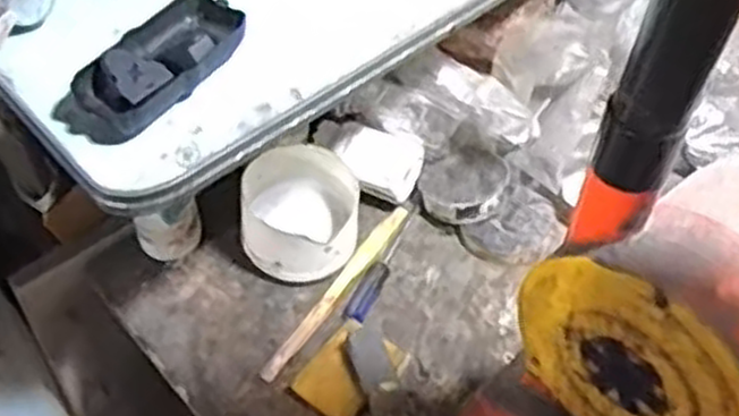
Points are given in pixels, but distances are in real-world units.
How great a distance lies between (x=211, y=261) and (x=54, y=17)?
8.60 inches

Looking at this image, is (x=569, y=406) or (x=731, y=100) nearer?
(x=569, y=406)

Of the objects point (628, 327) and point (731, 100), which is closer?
point (628, 327)

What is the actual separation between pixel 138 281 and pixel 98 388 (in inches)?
6.49

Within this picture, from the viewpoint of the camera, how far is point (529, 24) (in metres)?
0.690

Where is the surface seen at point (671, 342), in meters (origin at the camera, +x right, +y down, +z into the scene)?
(0.133, 0.060, 0.403)

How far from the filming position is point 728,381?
393 millimetres

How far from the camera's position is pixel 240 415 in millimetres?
597

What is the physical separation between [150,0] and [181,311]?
8.84 inches

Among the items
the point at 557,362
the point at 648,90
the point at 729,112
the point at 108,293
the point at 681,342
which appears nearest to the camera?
the point at 648,90

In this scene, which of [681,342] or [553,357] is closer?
[681,342]

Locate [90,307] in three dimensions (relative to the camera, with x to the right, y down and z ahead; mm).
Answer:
(-221, 79, 682)

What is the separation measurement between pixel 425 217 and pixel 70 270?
28.1 centimetres

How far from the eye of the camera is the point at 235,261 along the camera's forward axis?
67.8 centimetres

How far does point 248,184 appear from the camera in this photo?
660mm

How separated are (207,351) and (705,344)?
0.354m

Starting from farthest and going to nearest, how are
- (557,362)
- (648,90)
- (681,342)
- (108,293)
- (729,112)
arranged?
(729,112), (108,293), (557,362), (681,342), (648,90)

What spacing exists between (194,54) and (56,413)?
379 mm

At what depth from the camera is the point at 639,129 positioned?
374mm

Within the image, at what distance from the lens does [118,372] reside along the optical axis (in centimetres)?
76.2

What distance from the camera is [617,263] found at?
0.412 meters

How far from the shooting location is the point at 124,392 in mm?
789

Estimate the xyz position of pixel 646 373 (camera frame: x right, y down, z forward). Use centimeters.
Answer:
(12.9, 7.8, 42.8)
